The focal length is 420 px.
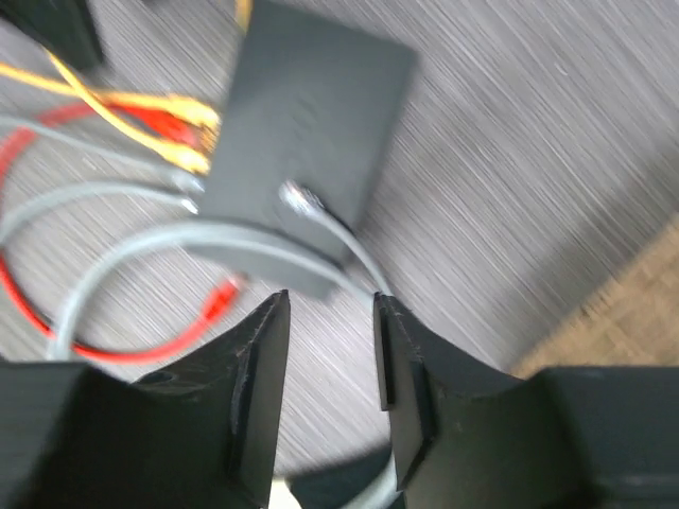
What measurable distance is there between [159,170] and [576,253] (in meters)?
0.277

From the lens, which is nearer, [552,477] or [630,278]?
[552,477]

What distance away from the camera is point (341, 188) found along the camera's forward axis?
0.248 meters

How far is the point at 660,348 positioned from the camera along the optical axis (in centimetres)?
24.0

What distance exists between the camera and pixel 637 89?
0.242m

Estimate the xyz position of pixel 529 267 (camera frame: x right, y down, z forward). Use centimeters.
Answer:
(12.4, 0.9, 27.1)

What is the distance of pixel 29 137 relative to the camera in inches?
11.34

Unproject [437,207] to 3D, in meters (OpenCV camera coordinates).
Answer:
(0.063, -0.030, 0.270)

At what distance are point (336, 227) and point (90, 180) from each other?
18.3 cm

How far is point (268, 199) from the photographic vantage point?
254 mm

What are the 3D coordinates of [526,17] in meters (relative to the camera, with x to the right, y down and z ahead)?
(0.109, -0.139, 0.241)

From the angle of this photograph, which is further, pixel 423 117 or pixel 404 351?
pixel 423 117

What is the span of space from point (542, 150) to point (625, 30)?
78 millimetres

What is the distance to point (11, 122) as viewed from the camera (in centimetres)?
28.7

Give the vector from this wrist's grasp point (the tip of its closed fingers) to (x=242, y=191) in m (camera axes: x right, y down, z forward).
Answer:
(-0.058, -0.056, 0.105)

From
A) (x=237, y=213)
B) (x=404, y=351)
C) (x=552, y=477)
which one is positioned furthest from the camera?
(x=237, y=213)

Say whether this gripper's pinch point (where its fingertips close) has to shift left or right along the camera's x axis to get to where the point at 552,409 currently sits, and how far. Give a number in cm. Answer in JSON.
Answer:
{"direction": "right", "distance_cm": 2.0}

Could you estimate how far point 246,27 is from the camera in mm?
234

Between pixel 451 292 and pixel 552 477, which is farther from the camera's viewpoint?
pixel 451 292

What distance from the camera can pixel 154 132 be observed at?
0.903ft

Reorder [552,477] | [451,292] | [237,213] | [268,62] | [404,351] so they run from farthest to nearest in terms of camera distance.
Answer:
[451,292] > [237,213] > [268,62] > [404,351] > [552,477]

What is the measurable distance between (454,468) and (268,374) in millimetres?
54

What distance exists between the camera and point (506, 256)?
0.271 m

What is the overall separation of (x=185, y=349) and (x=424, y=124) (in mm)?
233

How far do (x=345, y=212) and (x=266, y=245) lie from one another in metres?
0.051

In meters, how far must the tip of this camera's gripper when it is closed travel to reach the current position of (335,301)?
0.142

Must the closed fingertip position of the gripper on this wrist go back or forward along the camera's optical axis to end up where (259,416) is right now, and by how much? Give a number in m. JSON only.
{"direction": "back", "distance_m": 0.060}
